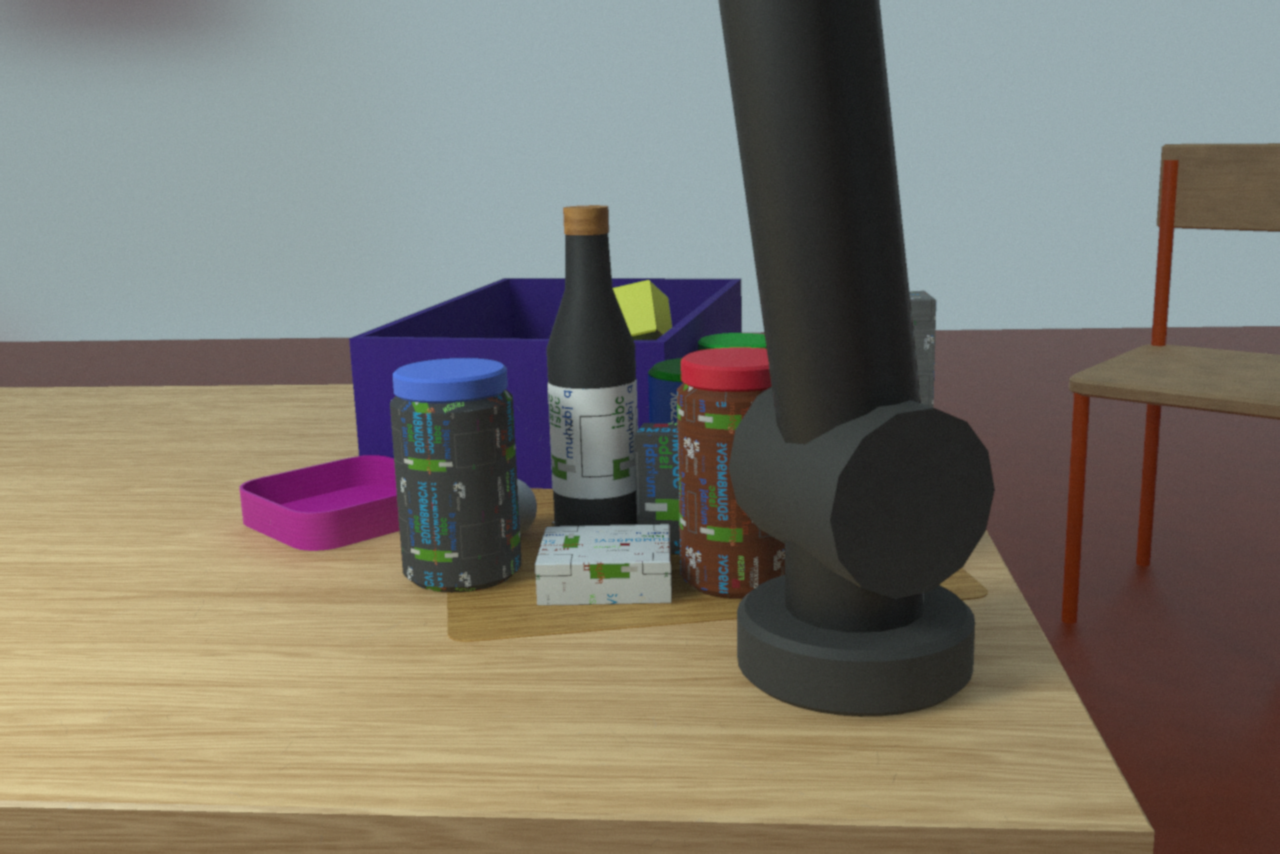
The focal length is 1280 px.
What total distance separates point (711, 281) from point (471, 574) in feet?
2.01

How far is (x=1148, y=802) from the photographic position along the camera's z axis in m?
1.75

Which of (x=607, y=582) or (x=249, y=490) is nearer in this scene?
(x=607, y=582)

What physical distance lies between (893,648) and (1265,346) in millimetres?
4872

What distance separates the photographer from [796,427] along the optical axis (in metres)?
0.63

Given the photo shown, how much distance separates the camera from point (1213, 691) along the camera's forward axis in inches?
81.54

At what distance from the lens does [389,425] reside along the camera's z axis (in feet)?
3.42

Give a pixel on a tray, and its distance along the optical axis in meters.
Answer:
[323,496], 1.008 meters

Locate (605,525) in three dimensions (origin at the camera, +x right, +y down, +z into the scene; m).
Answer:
(-0.023, 0.066, 0.861)

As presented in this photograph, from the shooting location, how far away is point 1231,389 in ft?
7.01

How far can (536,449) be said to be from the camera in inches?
40.01

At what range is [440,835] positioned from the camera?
0.56 meters

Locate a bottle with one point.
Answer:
[591, 384]

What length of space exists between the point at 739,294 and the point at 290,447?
474 mm

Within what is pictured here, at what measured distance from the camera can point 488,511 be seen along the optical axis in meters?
0.79

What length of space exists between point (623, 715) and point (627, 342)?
0.29 metres

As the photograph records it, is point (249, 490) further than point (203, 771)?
Yes

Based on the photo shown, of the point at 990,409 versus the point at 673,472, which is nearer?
the point at 673,472

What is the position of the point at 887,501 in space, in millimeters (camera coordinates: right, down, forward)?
(117, 35, 607)
